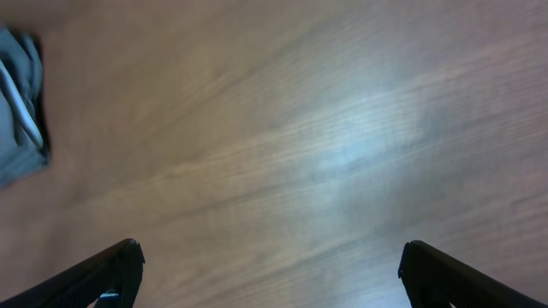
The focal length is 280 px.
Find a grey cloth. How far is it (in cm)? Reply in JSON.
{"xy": [23, 150], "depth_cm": 51.6}
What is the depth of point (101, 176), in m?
0.505
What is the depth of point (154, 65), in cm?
47.7
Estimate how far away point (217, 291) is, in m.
0.411
